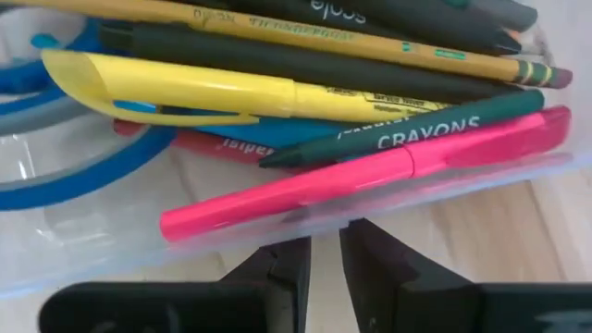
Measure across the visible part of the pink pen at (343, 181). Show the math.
True span ≈ 14.5 cm
Endpoints: (161, 228), (568, 124)
Span in the image = sqrt((568 - 161)^2 + (228 - 124)^2) = 420 px
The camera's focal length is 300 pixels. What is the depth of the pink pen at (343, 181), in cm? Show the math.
Distance = focal length * true span / span in the image = 300 * 14.5 / 420 = 10.4 cm
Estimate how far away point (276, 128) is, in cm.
10.5
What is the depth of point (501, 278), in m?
0.119
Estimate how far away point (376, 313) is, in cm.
7.3
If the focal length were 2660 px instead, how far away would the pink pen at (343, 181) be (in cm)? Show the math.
Distance = focal length * true span / span in the image = 2660 * 14.5 / 420 = 91.8 cm
